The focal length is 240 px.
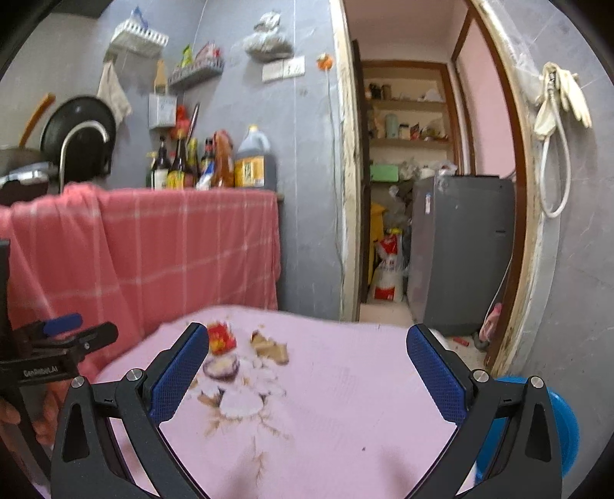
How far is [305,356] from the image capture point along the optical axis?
0.996ft

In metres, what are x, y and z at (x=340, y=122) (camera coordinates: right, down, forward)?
(0.119, -0.441, 0.685)

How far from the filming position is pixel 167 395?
6.2 centimetres

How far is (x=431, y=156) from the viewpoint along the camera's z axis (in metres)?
1.695

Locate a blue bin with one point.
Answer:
(564, 426)

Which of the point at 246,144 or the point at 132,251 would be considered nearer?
the point at 132,251

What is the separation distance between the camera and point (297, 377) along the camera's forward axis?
25.8cm

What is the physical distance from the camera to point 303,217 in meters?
0.789

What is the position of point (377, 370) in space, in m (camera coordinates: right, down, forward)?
(0.090, 0.142, 0.259)

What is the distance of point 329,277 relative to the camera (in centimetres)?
80.9

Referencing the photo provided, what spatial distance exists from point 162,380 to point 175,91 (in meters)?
1.217

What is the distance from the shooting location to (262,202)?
64.3 cm

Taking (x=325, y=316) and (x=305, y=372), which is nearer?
(x=305, y=372)

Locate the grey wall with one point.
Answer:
[576,269]

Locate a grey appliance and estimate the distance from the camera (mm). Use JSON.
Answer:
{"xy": [461, 248], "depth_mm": 951}

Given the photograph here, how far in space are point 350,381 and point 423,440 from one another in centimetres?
11.5

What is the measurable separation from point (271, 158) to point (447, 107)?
5.797 feet

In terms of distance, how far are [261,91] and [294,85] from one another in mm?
132

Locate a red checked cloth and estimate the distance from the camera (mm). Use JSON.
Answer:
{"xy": [172, 246], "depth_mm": 367}

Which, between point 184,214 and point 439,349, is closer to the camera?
point 439,349

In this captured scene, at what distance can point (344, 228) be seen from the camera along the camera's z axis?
0.764 m
